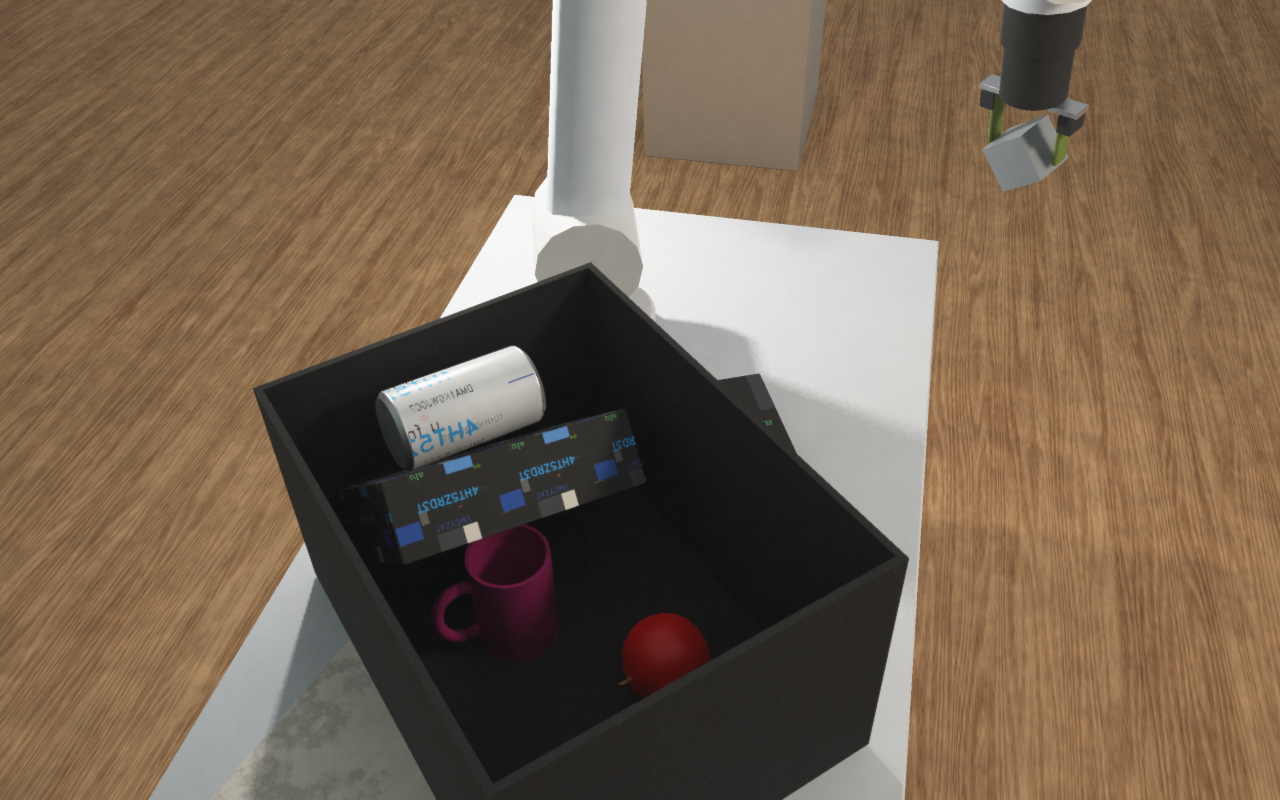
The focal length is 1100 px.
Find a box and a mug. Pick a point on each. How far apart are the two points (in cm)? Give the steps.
Box: at (491, 489), depth: about 83.0 cm
Mug: at (506, 609), depth: about 86.2 cm
Difference across the image: about 9.7 cm
Depth difference = 86.2 - 83.0 = 3.2 cm
Distance = sqrt(difference across the image^2 + depth difference^2) = sqrt(9.7^2 + 3.2^2) = 10.2 cm
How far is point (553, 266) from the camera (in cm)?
110.6
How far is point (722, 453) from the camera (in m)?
0.864
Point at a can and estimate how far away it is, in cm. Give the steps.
Position in the image: (460, 407)
Opposite edges: (383, 436), (539, 377)
Span in pixels = sqrt((539 - 383)^2 + (436 - 377)^2) = 167 px
Physical span: about 13.0 cm
Distance from the camera = focal length * physical span / span in pixels = 1100 * 13.0 / 167 = 85.6 cm
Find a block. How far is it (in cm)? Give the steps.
Position in the image: (1023, 153)
Opposite edges: (1013, 127), (1038, 180)
Span in pixels = sqrt((1038 - 1013)^2 + (180 - 127)^2) = 59 px
Physical span: about 6.0 cm
Distance from the camera = focal length * physical span / span in pixels = 1100 * 6.0 / 59 = 111.9 cm
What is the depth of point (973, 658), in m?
1.698
